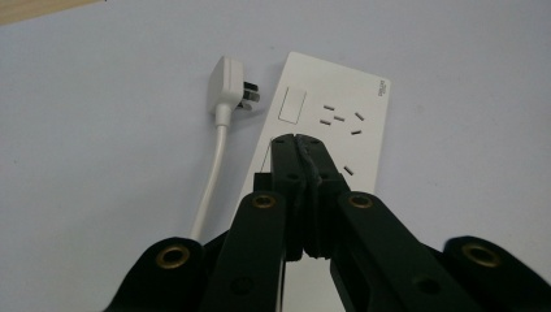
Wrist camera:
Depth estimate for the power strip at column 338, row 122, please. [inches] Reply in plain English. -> Estimated at 8.1 in.
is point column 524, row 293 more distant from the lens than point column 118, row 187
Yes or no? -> No.
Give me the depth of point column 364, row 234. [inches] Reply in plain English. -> Approximately 2.5 in.
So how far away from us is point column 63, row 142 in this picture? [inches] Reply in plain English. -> The depth is 8.2 in.
